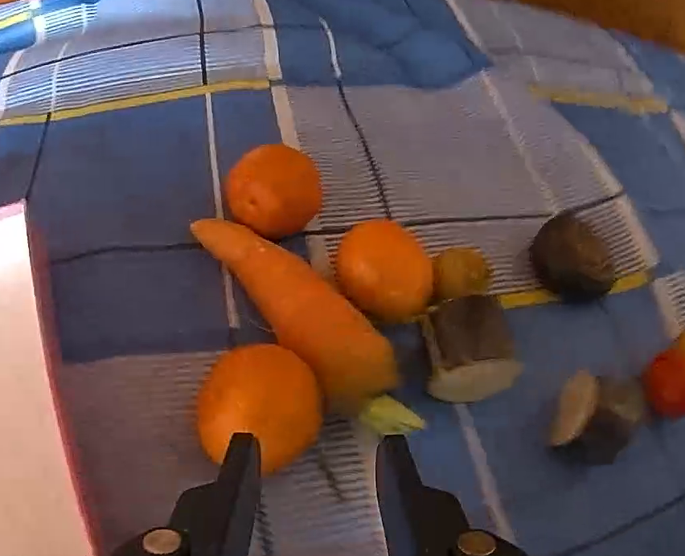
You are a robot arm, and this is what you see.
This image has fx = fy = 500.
Q1. Is the point at <249, 100> located more distant from the camera compared to the point at <35, 553>?
A) Yes B) No
A1. A)

Q2. Is the point at <133, 140> located more distant from the camera compared to the point at <317, 320>?
A) Yes B) No
A2. A)

Q3. Is the point at <678, 346> located more distant from the camera compared to the point at <245, 403>?
A) No B) Yes
A3. B)

